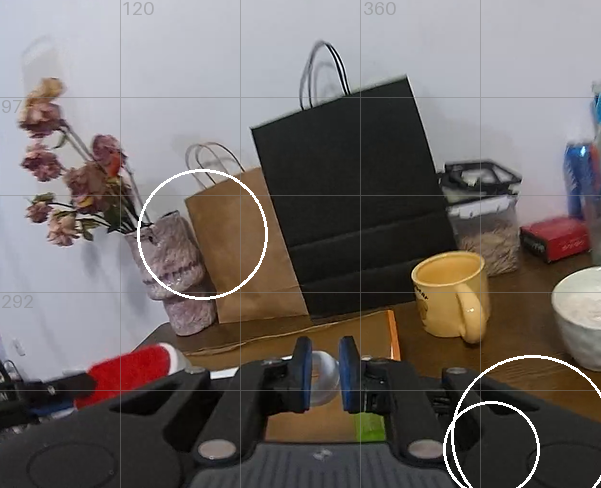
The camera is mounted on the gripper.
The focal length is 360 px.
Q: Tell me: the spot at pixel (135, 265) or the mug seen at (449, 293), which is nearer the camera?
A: The mug seen at (449, 293).
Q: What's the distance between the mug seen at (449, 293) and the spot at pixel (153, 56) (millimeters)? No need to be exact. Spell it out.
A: Seven hundred eleven millimetres.
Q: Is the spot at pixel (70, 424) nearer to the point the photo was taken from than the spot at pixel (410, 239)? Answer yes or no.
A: Yes.
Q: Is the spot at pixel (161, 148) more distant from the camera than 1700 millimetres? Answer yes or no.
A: No.
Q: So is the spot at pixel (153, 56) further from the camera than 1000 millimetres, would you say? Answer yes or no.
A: No.
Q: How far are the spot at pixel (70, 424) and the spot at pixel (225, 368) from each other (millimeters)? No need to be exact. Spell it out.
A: Four hundred two millimetres.
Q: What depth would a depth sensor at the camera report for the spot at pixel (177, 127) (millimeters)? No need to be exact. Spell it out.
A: Six hundred seventy-one millimetres.
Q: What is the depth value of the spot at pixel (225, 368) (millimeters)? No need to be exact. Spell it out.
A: Four hundred thirty-four millimetres.
